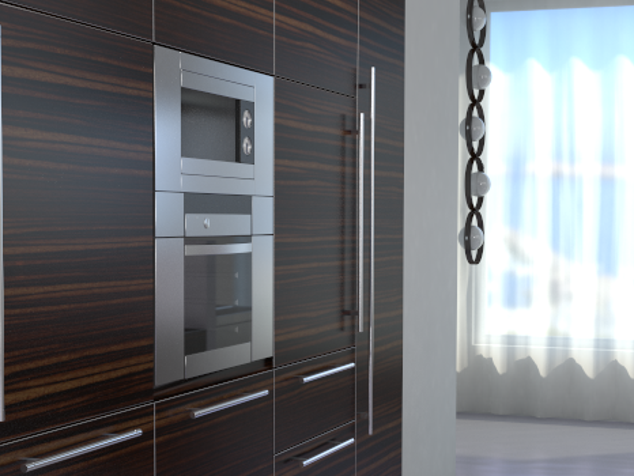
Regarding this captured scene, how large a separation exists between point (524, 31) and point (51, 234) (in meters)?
6.09

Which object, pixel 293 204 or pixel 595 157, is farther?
pixel 595 157

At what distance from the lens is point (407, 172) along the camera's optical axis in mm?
5675

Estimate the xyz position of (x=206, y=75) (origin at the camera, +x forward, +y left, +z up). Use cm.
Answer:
(370, 33, 49)

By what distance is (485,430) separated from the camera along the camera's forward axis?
7999mm

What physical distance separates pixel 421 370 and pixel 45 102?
3326mm

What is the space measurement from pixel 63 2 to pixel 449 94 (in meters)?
3.55

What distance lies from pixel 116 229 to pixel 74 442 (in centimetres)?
57

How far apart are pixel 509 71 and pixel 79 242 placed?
587 cm

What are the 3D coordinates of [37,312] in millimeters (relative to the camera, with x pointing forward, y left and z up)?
(2917, 661, -177)

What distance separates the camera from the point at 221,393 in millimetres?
3795

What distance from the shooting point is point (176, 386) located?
3.57m

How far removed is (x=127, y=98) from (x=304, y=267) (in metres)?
1.29

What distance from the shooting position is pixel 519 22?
27.9 feet

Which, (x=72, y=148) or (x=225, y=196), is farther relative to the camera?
(x=225, y=196)

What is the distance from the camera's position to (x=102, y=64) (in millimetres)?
3170

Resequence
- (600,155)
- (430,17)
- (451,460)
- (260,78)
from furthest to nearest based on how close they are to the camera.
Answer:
1. (600,155)
2. (451,460)
3. (430,17)
4. (260,78)

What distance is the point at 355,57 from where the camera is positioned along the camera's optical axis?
4858mm

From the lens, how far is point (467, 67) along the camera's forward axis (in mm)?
7424

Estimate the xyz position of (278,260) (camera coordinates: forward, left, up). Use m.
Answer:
(4.19, 0.13, -0.08)

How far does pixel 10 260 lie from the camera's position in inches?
111

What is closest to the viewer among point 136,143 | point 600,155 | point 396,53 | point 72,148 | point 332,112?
point 72,148

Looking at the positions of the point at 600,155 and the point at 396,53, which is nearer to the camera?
the point at 396,53
